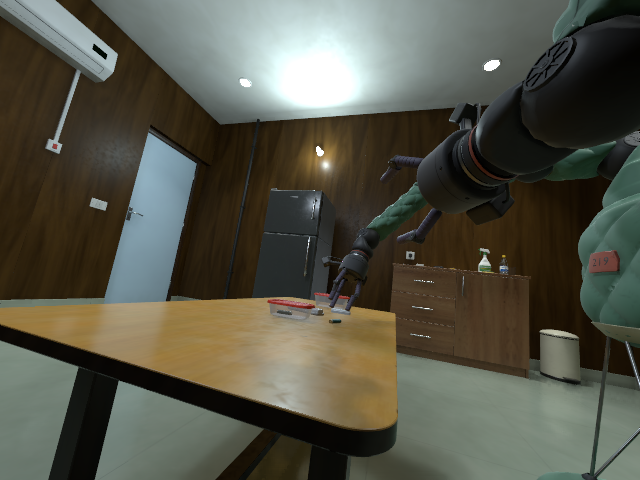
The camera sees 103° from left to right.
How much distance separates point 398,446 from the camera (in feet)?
2.92

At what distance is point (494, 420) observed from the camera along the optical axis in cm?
119.2

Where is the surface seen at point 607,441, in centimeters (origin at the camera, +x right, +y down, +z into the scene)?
(128.2, 89.9, 113.1)

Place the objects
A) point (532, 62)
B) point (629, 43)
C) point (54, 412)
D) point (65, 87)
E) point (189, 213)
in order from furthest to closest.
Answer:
point (189, 213) → point (532, 62) → point (65, 87) → point (54, 412) → point (629, 43)

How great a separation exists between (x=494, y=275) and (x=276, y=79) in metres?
3.02

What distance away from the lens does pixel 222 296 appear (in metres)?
3.35

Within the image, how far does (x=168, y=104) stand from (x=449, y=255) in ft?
12.20

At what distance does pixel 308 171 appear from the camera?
336.4cm

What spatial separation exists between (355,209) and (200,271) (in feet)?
7.51

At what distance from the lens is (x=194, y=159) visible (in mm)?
3608

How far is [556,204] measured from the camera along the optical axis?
2512 mm

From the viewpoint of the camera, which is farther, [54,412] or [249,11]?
[249,11]

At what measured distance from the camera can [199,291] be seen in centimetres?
346.9

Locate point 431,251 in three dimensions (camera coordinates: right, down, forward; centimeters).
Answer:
(120.7, 12.5, 274.7)

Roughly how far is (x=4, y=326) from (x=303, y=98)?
3412mm

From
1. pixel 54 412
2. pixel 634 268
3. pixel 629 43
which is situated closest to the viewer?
pixel 629 43

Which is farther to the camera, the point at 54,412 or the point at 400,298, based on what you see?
the point at 400,298

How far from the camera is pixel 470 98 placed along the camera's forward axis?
9.266ft

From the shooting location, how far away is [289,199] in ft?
8.04

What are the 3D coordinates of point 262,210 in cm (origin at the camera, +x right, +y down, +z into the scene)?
(-78.0, -40.0, 344.3)

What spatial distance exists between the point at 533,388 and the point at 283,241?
2.18 meters

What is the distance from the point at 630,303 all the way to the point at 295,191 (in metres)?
2.23

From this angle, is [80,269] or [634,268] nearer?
[634,268]
